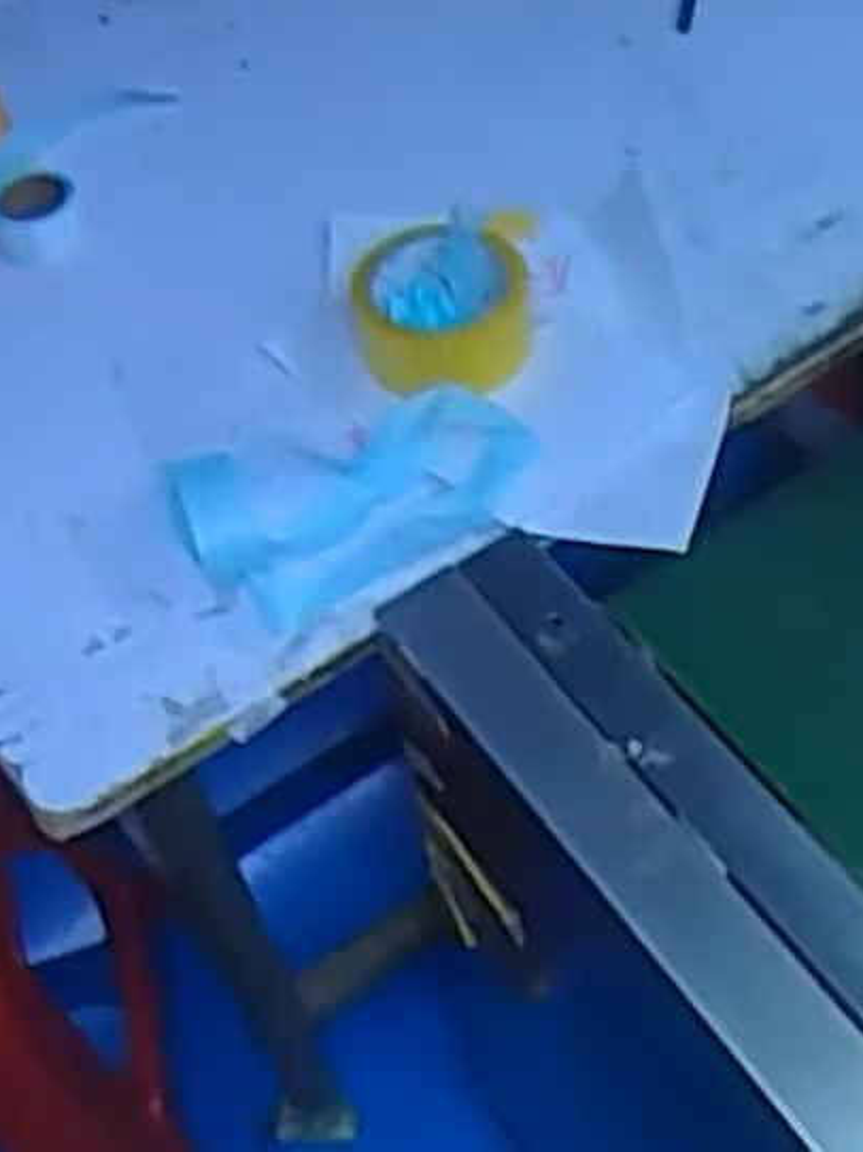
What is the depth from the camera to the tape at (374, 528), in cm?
89.4
